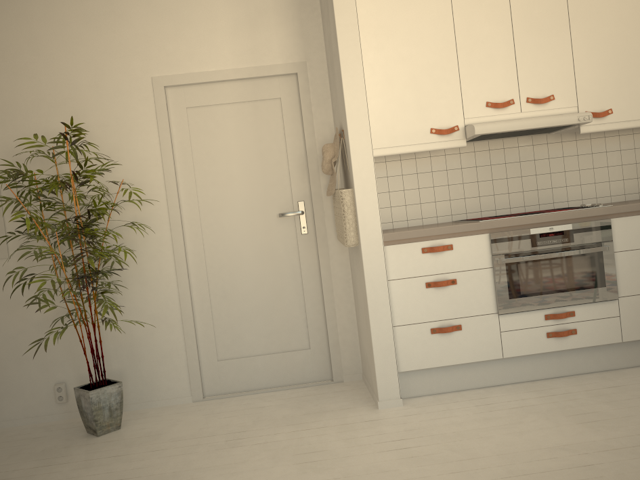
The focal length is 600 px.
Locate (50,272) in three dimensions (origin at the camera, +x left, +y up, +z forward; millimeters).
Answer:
(1652, -199, 3676)

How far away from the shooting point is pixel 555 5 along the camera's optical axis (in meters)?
3.50

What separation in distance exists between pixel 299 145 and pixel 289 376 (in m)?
1.46

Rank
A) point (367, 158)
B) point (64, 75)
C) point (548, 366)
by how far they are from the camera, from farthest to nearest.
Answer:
1. point (64, 75)
2. point (548, 366)
3. point (367, 158)

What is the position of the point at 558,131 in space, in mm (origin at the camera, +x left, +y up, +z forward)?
(-1479, 672, 3727)

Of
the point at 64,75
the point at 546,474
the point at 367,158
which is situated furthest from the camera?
the point at 64,75

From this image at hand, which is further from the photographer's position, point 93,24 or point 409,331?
point 93,24

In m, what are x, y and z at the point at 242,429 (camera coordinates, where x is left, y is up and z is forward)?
(0.41, -1.00, 3.16)

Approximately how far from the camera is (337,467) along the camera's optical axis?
100 inches

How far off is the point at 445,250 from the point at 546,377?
942 millimetres

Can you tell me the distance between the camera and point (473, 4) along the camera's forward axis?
3468 millimetres

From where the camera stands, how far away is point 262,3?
372 cm

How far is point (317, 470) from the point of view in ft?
8.32

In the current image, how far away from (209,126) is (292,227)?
812 millimetres

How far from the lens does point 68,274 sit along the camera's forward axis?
3683mm

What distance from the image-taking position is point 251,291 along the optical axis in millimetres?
3804

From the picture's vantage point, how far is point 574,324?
3.34 meters

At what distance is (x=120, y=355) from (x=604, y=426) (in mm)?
2709

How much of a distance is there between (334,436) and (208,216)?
1.60m

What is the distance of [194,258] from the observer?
12.3 feet

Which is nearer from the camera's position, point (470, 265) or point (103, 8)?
point (470, 265)

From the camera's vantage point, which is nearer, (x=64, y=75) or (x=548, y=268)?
(x=548, y=268)

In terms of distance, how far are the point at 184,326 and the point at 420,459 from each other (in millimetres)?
1787
